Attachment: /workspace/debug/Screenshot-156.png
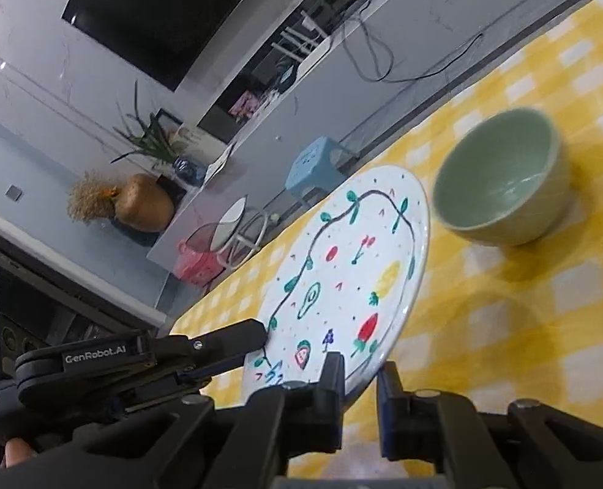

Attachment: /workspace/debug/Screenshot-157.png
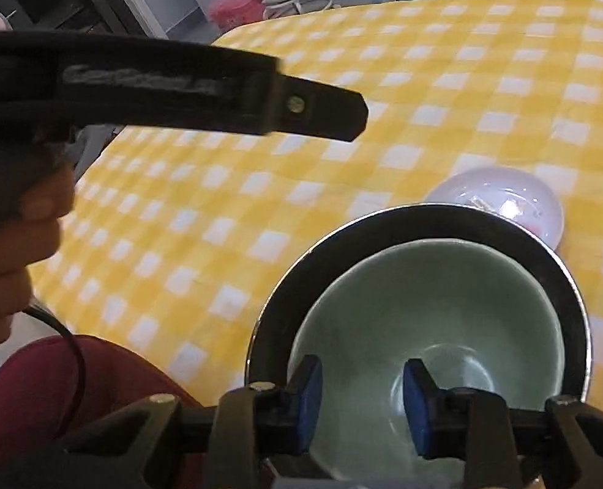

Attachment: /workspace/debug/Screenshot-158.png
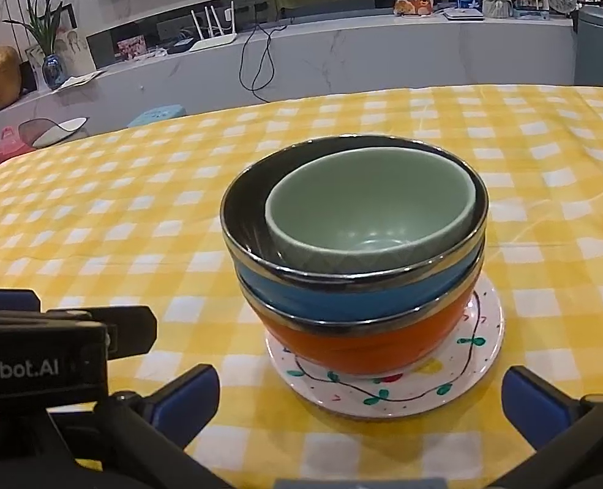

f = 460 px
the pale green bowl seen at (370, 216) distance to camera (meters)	0.21
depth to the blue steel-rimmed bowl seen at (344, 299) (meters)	0.17
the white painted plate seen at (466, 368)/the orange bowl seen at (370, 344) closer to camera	orange bowl
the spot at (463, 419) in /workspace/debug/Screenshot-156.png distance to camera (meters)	0.08
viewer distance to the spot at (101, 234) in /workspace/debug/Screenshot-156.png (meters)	2.77
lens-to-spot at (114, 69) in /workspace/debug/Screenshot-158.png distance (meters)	1.93
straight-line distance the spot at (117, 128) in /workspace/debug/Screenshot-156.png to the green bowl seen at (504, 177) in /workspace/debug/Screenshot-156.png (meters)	2.40
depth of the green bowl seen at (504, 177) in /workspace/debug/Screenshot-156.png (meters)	0.28
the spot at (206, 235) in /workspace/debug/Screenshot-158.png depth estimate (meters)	0.42
